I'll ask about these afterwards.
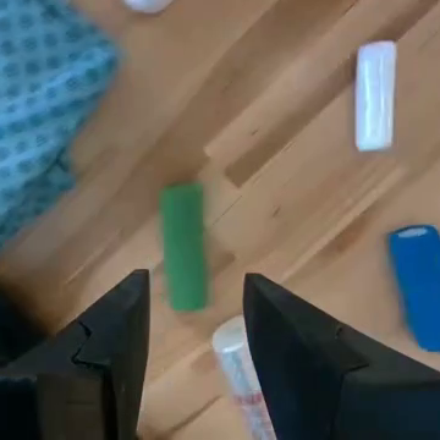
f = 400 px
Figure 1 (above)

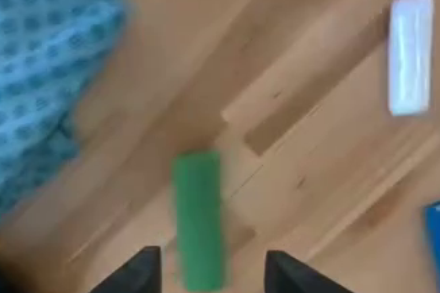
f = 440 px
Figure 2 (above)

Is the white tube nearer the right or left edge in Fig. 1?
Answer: right
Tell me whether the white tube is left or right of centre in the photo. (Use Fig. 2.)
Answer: right
